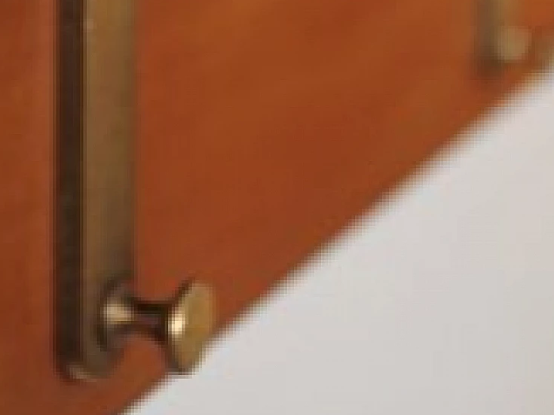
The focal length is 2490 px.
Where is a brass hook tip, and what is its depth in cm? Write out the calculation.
Location: (163, 323)
Endpoints: (101, 316), (215, 328)
Size in pixels = √((215 − 101)² + (328 − 316)²) = 115 px
True size ≈ 1.4 cm
Depth = focal length × true size ÷ size in pixels = 2490 × 1.4 ÷ 115 = 30.3 cm
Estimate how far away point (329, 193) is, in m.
0.376
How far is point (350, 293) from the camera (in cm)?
40.2
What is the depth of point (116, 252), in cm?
31.0
